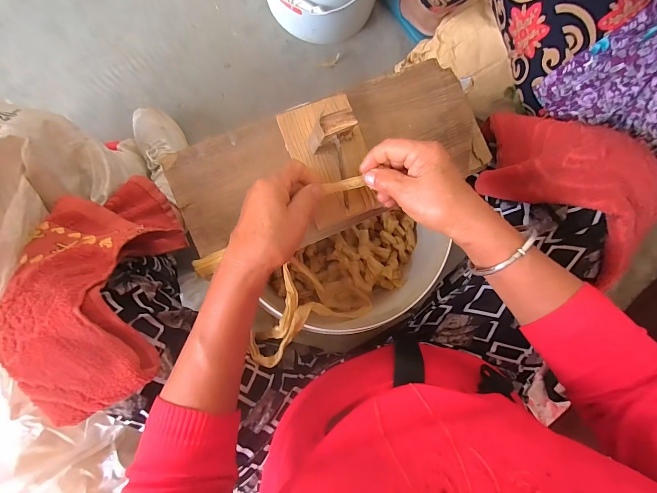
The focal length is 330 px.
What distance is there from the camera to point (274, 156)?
41.3cm

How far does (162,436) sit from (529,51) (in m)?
0.587

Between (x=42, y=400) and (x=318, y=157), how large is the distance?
0.356m

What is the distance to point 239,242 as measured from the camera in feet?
0.939

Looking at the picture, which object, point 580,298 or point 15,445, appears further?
point 15,445

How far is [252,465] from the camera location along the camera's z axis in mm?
401

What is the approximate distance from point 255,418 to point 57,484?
0.308 m

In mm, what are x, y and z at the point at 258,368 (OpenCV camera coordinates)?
(-88, 153, 422)

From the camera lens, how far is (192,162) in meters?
0.399

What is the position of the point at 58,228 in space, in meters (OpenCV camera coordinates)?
(-0.309, -0.021, 0.386)

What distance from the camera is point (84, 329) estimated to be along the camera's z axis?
29.5 centimetres

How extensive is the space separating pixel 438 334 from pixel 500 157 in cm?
26.1

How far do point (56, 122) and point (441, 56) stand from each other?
2.219ft

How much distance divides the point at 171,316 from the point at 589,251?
1.541 ft

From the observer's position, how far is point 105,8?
721 mm

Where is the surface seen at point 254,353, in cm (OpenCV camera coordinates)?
(-9.4, 13.6, 42.5)

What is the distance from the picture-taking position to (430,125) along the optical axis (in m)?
0.424

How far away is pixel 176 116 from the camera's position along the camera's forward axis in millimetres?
710

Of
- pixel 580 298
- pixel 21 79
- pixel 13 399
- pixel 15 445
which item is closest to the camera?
pixel 580 298

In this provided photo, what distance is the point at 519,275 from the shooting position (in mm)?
291

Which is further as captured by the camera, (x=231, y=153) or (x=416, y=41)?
(x=416, y=41)

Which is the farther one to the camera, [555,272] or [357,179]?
[357,179]

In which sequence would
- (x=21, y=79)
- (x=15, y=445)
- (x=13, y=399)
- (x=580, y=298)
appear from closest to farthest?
(x=580, y=298) < (x=13, y=399) < (x=15, y=445) < (x=21, y=79)
